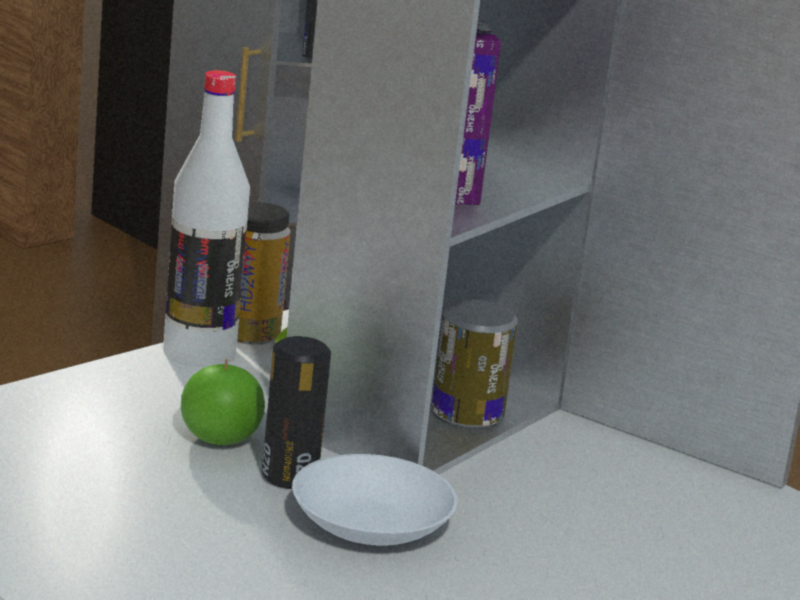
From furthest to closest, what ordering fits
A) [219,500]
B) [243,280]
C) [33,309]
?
[33,309], [243,280], [219,500]

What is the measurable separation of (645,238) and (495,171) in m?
0.160

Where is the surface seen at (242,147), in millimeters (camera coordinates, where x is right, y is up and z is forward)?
(-270, 261, 3518)

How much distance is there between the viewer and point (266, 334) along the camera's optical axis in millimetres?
2171

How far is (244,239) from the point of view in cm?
209.0

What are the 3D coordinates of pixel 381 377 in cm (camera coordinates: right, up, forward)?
(-1.7, -7.2, 190.5)

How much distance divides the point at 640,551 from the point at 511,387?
0.326 m

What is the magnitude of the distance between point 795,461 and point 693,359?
6.024ft

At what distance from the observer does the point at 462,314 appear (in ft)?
6.585

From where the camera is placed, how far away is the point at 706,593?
5.875ft

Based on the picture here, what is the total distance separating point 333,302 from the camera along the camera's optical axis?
191.8 cm

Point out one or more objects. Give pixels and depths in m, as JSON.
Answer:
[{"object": "can", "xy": [474, 363], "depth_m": 1.996}, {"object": "bowl", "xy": [374, 498], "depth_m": 1.877}]

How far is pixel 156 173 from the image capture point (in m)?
4.346

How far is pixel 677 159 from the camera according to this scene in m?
1.957

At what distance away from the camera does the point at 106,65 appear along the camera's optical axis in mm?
4399

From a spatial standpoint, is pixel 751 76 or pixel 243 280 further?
pixel 243 280

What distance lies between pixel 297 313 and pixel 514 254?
262 millimetres

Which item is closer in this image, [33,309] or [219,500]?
[219,500]
